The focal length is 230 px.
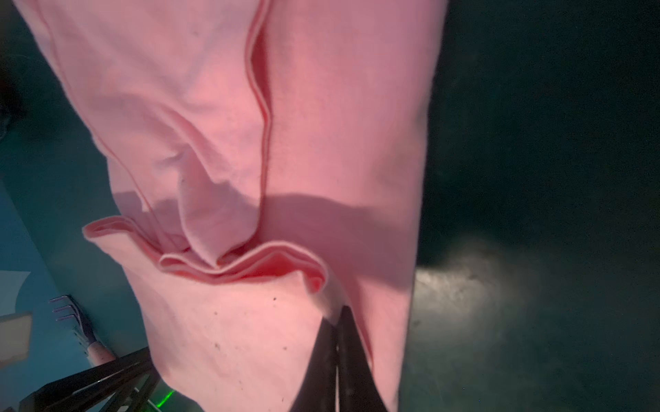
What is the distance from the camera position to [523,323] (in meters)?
0.081

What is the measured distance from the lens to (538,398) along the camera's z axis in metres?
0.087

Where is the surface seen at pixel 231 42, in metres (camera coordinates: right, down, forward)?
(-0.035, -0.051, 0.083)

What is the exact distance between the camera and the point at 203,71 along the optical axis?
9.4cm

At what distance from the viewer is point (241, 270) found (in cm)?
11.8

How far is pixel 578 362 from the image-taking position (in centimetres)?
7.7

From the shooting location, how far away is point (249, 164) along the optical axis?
0.330 ft

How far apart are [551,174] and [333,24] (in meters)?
0.076

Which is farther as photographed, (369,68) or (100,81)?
(100,81)

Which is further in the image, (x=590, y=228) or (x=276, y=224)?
(x=276, y=224)

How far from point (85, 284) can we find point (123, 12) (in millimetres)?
416

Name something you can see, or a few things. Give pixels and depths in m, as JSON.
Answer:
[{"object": "pink t-shirt", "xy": [356, 142], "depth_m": 0.083}]

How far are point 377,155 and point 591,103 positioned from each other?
55 mm

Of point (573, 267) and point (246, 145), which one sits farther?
point (246, 145)

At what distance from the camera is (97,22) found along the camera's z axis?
11.6 centimetres

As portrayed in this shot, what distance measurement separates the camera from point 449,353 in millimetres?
98

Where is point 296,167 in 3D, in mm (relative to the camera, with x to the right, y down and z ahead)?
(-14, -11, 96)

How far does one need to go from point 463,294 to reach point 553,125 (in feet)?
0.195
